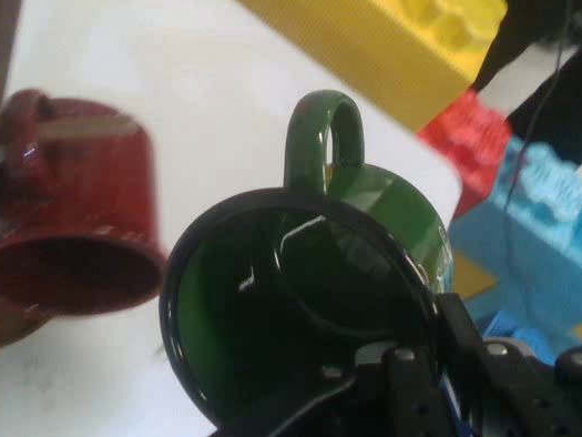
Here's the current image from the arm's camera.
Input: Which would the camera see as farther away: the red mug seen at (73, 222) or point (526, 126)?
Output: Point (526, 126).
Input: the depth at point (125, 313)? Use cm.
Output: Approximately 44.2 cm.
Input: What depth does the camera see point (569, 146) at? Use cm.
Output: Approximately 108.2 cm.
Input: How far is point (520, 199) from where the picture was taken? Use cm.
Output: Approximately 103.0 cm.
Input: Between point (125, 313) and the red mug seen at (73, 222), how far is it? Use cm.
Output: Approximately 14.6 cm.
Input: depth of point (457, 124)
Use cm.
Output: Approximately 102.3 cm.
